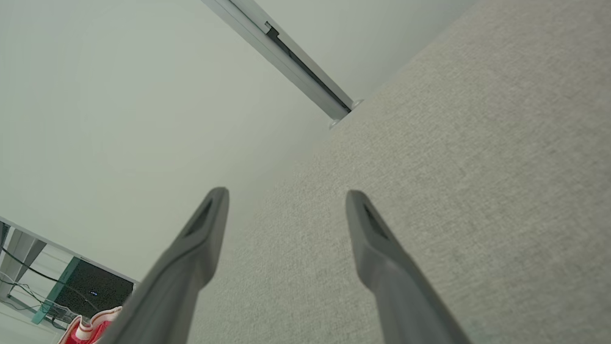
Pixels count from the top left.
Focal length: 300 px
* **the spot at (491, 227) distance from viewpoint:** 17.0 cm
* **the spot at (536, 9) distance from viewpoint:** 25.3 cm
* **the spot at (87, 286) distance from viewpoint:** 192.6 cm
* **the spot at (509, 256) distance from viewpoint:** 15.5 cm
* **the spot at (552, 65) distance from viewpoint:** 20.6 cm
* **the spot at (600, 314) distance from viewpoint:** 11.9 cm
